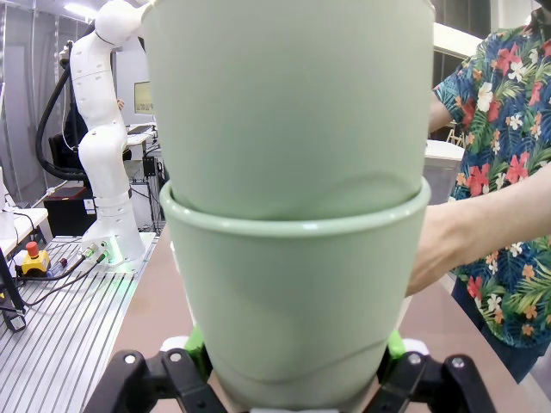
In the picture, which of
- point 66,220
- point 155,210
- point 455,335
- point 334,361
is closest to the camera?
point 334,361

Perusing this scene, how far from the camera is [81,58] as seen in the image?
59.3 centimetres

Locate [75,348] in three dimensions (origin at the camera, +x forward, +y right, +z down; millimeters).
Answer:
(527, -435, 290)

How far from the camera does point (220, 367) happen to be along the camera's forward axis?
9.3 centimetres

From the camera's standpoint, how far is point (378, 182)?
6.2 cm

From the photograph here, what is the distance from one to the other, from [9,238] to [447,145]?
2693 mm

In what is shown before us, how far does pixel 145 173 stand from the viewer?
231.5 cm

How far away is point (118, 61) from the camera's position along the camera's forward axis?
14.644 feet

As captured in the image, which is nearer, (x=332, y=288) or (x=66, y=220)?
(x=332, y=288)

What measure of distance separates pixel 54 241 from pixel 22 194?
3.340 metres

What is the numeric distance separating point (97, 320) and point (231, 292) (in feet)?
2.369

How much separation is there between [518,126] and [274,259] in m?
0.540

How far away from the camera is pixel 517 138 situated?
1.270 feet

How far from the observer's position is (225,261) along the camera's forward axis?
6.7 centimetres

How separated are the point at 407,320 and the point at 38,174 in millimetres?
4711

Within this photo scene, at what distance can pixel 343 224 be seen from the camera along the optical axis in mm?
61

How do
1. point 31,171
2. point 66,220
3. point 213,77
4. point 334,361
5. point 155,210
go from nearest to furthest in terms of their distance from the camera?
point 213,77 < point 334,361 < point 66,220 < point 155,210 < point 31,171

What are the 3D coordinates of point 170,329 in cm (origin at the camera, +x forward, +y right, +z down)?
(44.6, -16.6, 18.1)

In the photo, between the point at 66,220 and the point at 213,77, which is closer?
the point at 213,77

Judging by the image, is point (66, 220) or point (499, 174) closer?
point (499, 174)

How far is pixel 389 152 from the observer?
0.060 meters

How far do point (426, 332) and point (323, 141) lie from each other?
501mm

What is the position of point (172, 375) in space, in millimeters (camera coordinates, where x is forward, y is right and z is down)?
(84, -32, 50)
